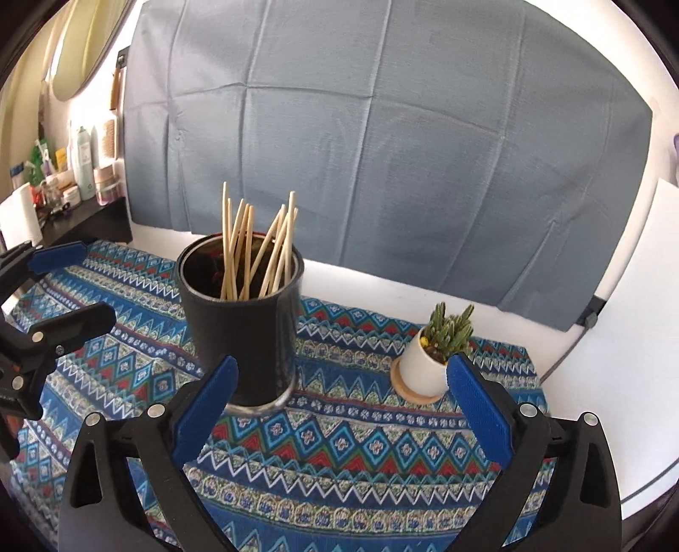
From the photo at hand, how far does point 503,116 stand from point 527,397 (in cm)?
45.0

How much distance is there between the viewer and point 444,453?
24.4 centimetres

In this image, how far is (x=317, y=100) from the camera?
32.9 centimetres

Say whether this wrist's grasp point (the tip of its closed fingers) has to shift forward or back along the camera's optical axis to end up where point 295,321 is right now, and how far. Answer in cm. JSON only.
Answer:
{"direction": "forward", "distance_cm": 9.5}

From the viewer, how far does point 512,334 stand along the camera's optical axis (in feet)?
1.634

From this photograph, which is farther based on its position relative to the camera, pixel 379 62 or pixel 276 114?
pixel 276 114

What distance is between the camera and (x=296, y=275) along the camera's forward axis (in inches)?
7.90

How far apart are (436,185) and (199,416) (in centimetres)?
41.2

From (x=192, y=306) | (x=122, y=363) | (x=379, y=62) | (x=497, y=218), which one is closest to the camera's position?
(x=192, y=306)

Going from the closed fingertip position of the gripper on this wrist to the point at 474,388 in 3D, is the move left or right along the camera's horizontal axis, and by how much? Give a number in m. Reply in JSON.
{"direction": "right", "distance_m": 0.049}

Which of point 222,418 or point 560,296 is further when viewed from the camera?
point 560,296

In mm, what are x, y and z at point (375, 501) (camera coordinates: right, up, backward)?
(36, -219, -193)

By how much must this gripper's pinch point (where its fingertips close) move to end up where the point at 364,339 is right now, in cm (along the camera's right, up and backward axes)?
(3.5, -4.7, -24.6)

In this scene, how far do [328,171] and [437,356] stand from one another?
31.6 centimetres

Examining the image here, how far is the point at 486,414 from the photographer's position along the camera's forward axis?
70mm

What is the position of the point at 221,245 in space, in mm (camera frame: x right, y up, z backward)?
(-112, 35, -228)

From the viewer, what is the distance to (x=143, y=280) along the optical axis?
0.374 m

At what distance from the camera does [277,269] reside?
227 mm

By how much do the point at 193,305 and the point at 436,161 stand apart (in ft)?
1.222

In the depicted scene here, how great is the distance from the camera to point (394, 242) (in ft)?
1.455

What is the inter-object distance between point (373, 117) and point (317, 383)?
0.378 m

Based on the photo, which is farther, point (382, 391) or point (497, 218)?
point (497, 218)

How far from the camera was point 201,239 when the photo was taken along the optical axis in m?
0.213

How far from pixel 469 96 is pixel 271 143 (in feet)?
1.067

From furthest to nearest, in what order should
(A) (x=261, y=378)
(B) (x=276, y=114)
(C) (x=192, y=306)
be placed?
(B) (x=276, y=114)
(A) (x=261, y=378)
(C) (x=192, y=306)

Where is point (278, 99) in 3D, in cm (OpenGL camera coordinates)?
(-9.7, 29.1, -33.5)

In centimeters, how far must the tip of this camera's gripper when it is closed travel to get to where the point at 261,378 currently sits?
13.0
